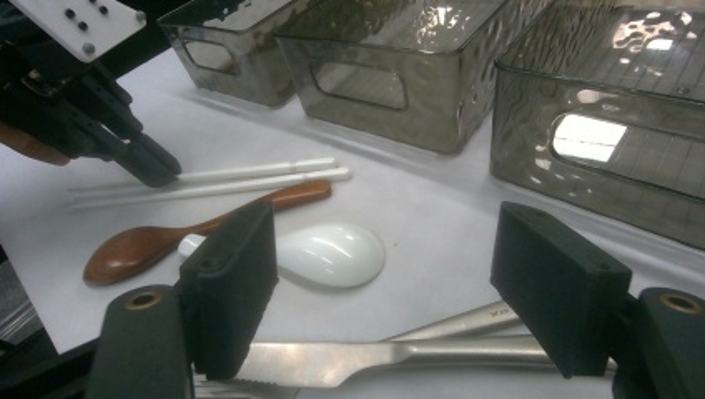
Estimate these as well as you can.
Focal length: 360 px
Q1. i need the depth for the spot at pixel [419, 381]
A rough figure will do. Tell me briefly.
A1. 16 cm or so.

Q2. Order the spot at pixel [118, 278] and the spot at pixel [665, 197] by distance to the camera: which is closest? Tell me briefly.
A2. Looks like the spot at pixel [665, 197].

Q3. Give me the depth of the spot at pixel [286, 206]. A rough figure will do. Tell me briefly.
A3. 25 cm.

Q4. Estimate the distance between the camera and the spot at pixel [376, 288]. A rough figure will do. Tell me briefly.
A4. Around 20 cm.

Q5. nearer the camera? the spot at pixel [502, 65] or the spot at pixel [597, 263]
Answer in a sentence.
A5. The spot at pixel [597, 263] is nearer.

